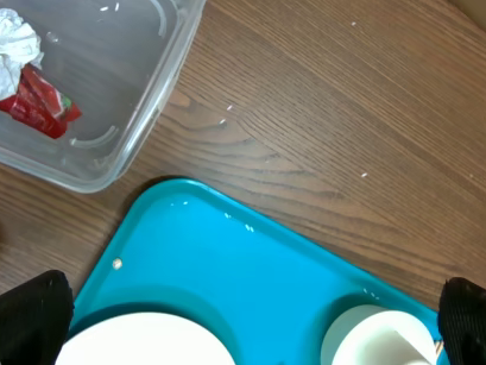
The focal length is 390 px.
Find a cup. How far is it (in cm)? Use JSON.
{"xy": [378, 338], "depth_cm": 36.2}
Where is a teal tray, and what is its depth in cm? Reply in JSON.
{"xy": [220, 268], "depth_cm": 37.1}
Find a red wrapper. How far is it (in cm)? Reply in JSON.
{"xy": [39, 107], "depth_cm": 29.5}
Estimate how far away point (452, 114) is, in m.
0.443
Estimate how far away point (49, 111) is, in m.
0.298
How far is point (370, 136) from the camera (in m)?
0.415
